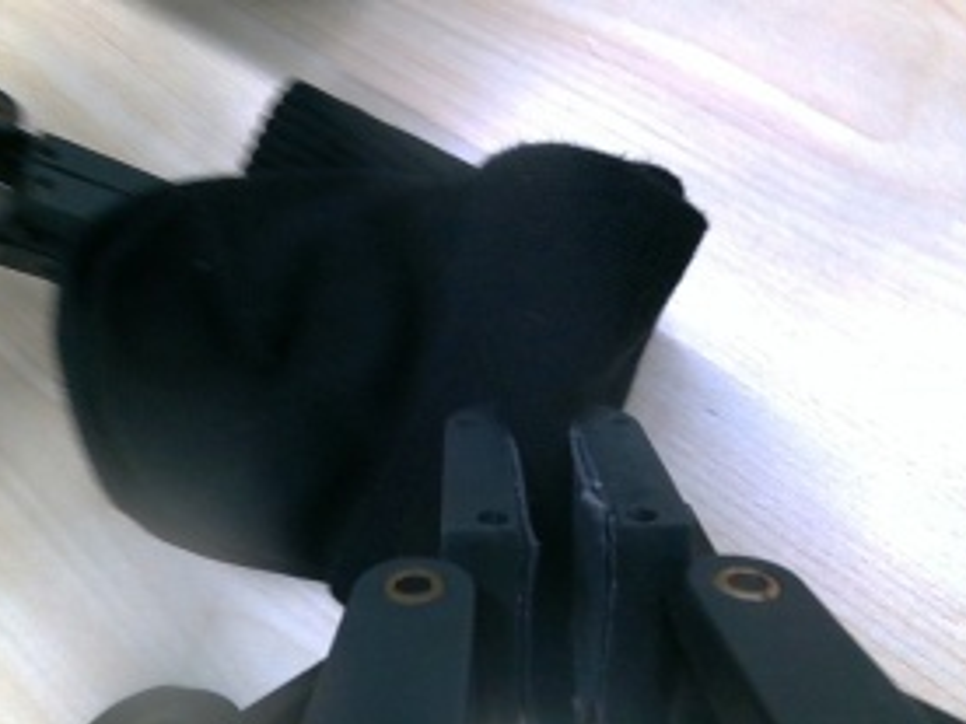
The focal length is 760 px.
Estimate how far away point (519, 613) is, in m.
0.075
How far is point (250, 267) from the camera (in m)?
0.131
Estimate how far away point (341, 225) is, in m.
0.132
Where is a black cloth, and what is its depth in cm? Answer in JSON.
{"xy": [316, 302], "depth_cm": 13.0}
